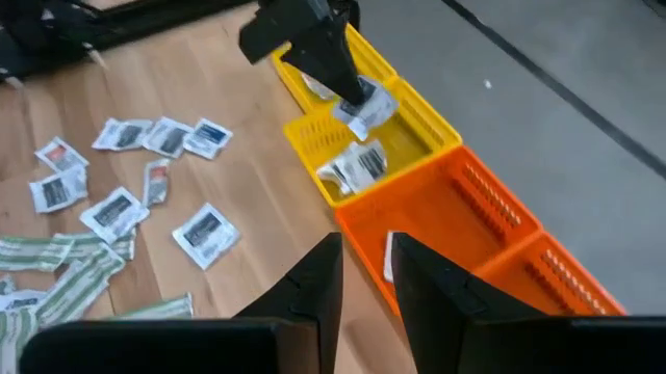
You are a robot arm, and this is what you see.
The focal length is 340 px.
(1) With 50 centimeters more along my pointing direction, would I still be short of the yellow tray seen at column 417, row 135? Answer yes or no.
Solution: No.
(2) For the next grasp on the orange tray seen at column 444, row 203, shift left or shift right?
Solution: Right.
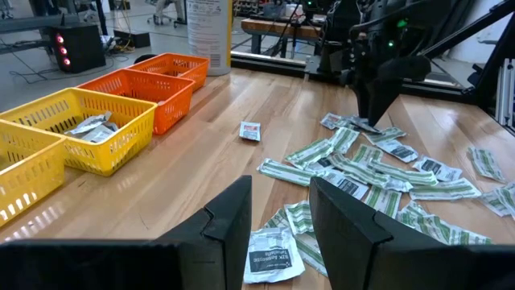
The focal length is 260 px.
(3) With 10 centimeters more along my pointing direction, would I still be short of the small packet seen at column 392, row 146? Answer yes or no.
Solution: Yes.
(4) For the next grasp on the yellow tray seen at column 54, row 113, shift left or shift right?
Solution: Left.
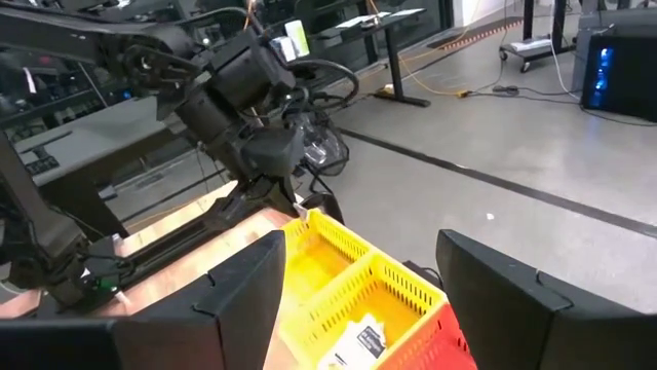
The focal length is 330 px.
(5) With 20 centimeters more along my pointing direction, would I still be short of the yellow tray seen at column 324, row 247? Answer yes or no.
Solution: Yes.
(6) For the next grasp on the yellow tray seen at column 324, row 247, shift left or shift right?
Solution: Left.
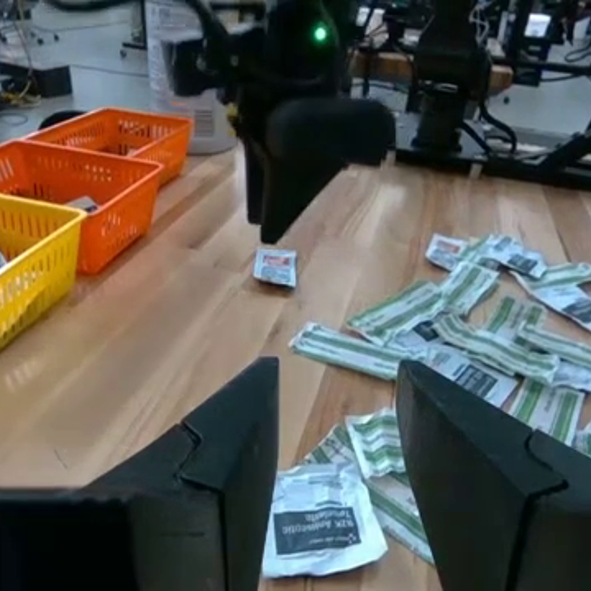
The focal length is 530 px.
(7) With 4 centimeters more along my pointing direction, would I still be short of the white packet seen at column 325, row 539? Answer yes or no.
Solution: Yes.
